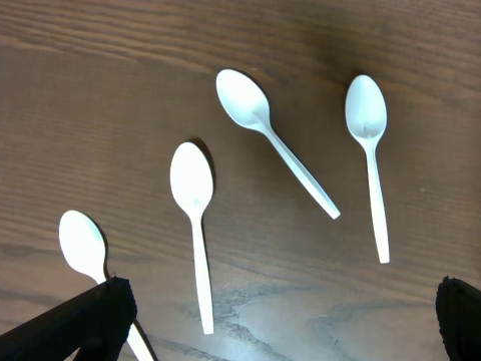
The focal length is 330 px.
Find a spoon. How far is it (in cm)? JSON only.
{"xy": [242, 96], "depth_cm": 30.0}
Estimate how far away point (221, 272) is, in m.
0.292
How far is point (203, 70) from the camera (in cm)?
31.7
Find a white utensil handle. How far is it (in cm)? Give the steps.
Pixel: (304, 176)
Edges: (267, 130), (336, 216)
Apparent span = sqrt((336 - 267)**2 + (216 - 130)**2) = 110 px
Real span ~ 10.2 cm
Depth = focal length * real span / apparent span = 330 * 10.2 / 110 = 30.6 cm
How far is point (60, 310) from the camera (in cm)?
7.1
